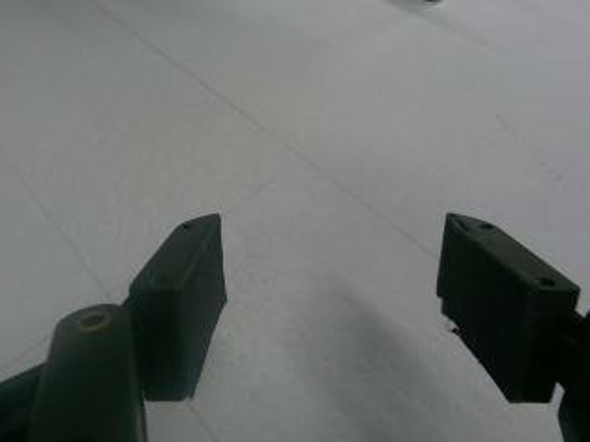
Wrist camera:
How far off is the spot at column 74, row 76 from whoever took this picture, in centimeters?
It's about 20.7 cm away.
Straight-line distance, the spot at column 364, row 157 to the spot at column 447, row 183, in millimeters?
The distance is about 37 mm.
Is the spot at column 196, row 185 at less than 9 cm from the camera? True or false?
false
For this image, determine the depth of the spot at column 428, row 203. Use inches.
Depth: 6.4 in.
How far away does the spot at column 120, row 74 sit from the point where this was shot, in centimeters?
Estimated at 20.8 cm.
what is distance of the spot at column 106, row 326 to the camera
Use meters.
Close to 0.065 m.
